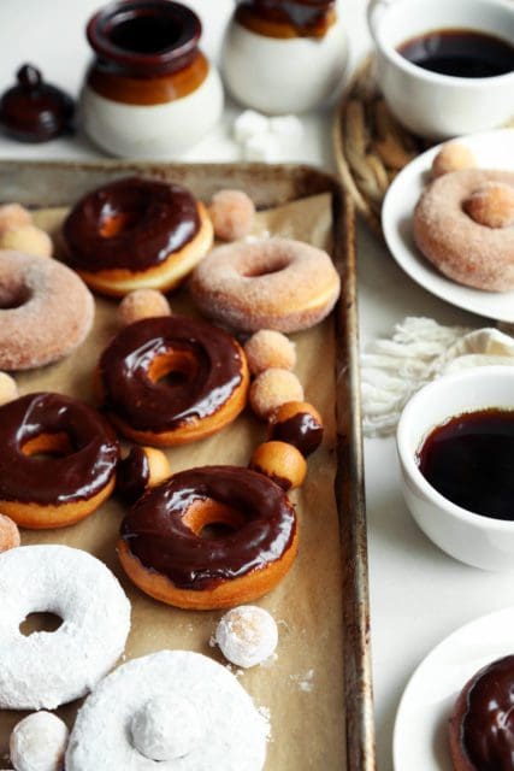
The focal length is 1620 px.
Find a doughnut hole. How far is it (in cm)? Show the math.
Location: (166, 728)
Edges: (133, 745), (196, 711)
Apparent size = √((196 - 133)² + (745 - 711)²) = 72 px
Physical size ≈ 3.0 cm
Distance = focal length × physical size / apparent size = 1620 × 3.0 / 72 = 67.5 cm
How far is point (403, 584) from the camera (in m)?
0.767
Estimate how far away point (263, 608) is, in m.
0.750
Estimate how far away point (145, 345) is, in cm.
84.6
